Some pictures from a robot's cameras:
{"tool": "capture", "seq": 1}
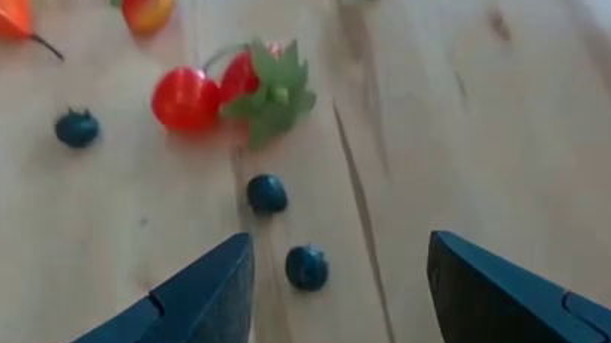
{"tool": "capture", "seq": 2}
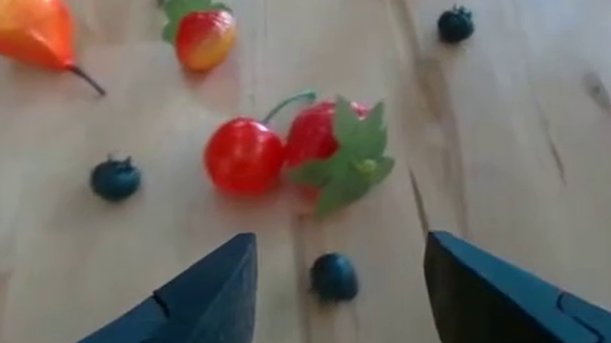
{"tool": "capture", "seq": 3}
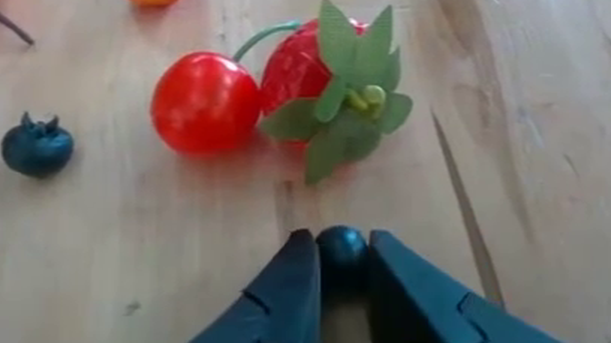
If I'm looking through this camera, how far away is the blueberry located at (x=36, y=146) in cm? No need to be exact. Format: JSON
{"estimate_cm": 12}

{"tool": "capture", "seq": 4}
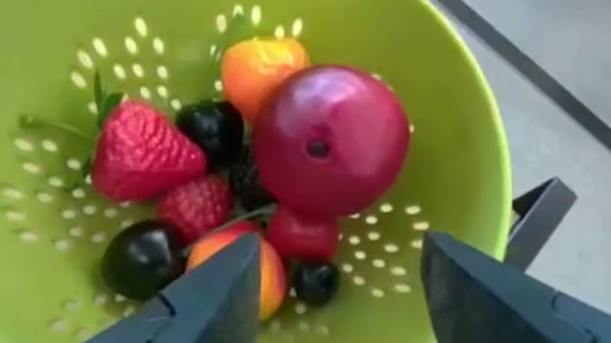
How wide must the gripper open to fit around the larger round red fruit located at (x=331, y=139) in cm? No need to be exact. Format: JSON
{"estimate_cm": 5}

